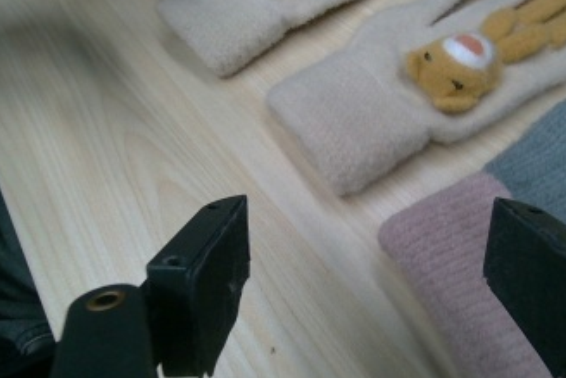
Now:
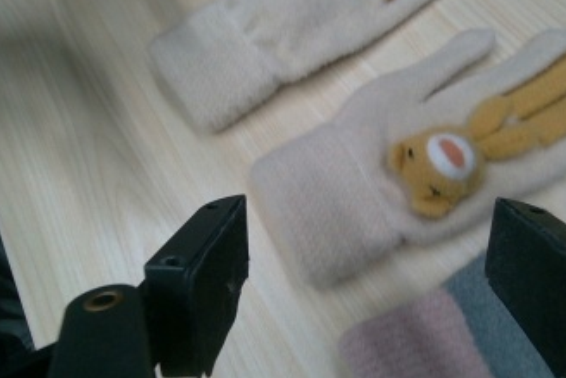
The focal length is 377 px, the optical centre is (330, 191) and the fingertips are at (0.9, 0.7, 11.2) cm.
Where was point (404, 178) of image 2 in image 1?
[423, 82]
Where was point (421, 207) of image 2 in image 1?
[446, 103]
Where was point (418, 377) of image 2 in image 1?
[471, 253]
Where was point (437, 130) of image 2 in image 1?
[451, 35]
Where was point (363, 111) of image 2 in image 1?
[373, 34]
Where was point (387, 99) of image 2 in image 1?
[395, 23]
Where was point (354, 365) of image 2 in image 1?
[400, 246]
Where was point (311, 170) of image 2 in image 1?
[328, 85]
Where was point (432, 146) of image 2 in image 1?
[449, 42]
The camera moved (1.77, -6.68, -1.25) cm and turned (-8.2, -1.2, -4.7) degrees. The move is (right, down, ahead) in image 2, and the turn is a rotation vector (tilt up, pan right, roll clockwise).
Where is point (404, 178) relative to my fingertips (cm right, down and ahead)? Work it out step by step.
In image 1: (423, 82)
Lens distortion: small
With the camera's turn undone = (423, 82) rotated by (8.2, 1.2, 4.7) degrees = (448, 29)
Shift in y = 29 - 178 = -149 px
Pixels from centre = 29 - 191 = -162 px
Depth = (focal length * move down - pixels from centre * move ahead) / shift = (377 * (-6.68) - (-162) * (-1.25)) / (-149) = (-2518.36 - 202.5) / (-149) = -2720.86 / (-149) = 18.3 cm
Right of the camera = (x - centre x) * depth / focal length = (404 - 330) * 18.3 / 377 = 3.6 cm
Down from the camera = (y - centre y) * depth / focal length = (178 - 191) * 18.3 / 377 = -0.6 cm
Offset = (right, down, depth) - fingertips = (3.6, -0.6, 18.3) - (0.9, 0.7, 11.2) = (2.7, -1.3, 7.1) cm
If I closed now, would that point be between the fingertips? no
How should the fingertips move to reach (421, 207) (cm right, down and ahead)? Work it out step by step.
In image 1: (446, 103)
Lens distortion: small
With the camera's turn undone = (446, 103) rotated by (8.2, 1.2, 4.7) degrees = (469, 54)
Shift in y = 54 - 207 = -153 px
Pixels from centre = 54 - 191 = -137 px
Depth = (focal length * move down - pixels from centre * move ahead) / shift = (377 * (-6.68) - (-137) * (-1.25)) / (-153) = (-2518.36 - 171.25) / (-153) = -2689.61 / (-153) = 17.6 cm
Right of the camera = (x - centre x) * depth / focal length = (421 - 330) * 17.6 / 377 = 4.2 cm
Down from the camera = (y - centre y) * depth / focal length = (207 - 191) * 17.6 / 377 = 0.7 cm
Offset = (right, down, depth) - fingertips = (4.2, 0.7, 17.6) - (0.9, 0.7, 11.2) = (3.3, 0.0, 6.4) cm
If I closed now, would that point be between the fingertips? no
